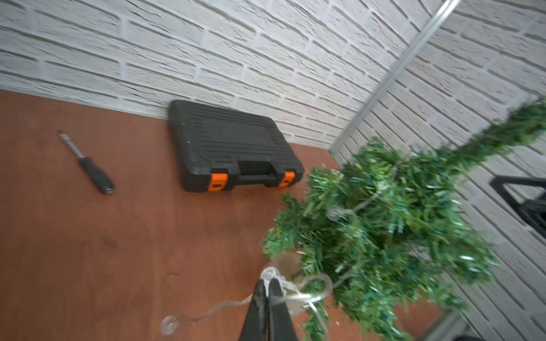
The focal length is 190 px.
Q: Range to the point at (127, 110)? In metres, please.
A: 0.557 metres.
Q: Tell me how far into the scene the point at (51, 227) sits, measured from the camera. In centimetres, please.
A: 29.6 centimetres.
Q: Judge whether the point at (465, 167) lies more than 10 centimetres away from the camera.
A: Yes.
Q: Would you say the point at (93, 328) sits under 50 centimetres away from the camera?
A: Yes.
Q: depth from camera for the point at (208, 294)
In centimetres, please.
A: 33.5 centimetres.
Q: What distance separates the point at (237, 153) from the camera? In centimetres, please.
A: 49.1 centimetres.
